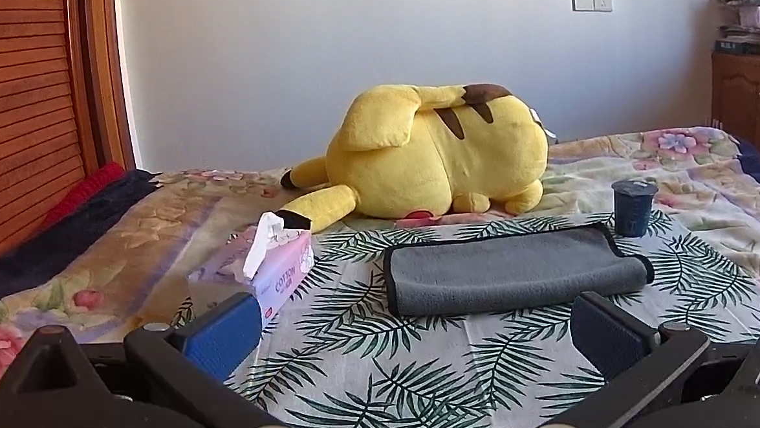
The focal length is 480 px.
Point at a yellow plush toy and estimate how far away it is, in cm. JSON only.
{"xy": [433, 158], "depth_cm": 79.6}
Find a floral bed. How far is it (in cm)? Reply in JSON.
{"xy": [738, 203], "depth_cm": 75.0}
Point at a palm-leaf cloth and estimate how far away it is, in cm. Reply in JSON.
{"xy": [433, 358], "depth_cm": 40.9}
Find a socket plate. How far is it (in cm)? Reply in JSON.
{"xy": [587, 0], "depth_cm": 170.4}
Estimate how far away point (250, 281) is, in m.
0.450
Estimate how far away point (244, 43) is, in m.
1.720
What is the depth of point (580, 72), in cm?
178.0
